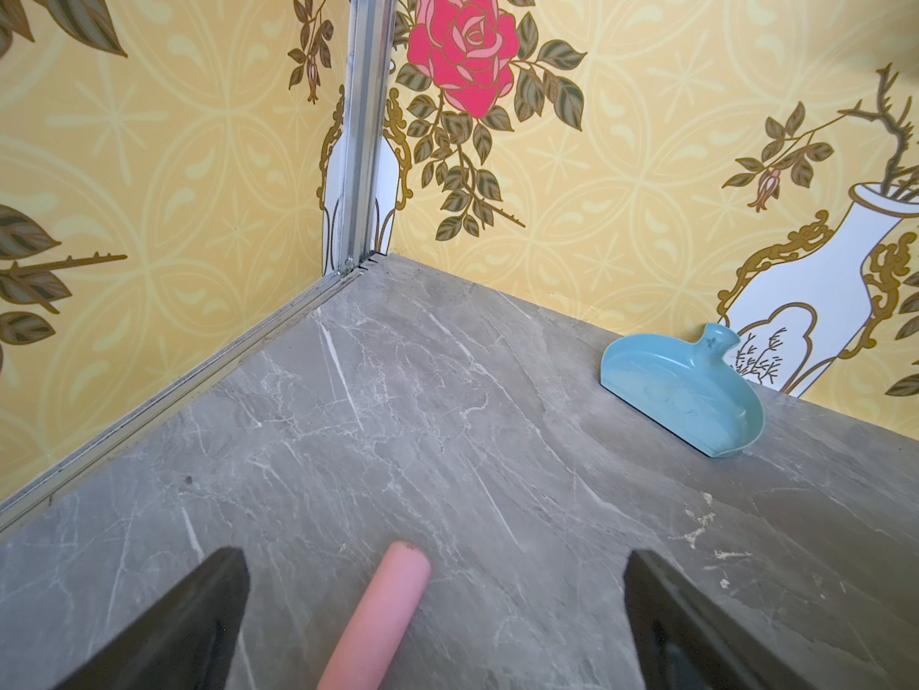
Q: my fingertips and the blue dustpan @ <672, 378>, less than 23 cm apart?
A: no
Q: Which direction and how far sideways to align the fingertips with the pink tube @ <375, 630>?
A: left 2.2 cm
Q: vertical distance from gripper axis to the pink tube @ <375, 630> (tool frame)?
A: down 9.0 cm
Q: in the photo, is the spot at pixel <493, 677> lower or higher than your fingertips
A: lower
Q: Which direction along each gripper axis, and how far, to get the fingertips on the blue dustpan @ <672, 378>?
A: right 25.5 cm, down 12.6 cm, forward 29.3 cm
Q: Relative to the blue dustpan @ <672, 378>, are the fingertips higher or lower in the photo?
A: lower
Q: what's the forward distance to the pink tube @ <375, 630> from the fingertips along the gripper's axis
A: 3.8 cm
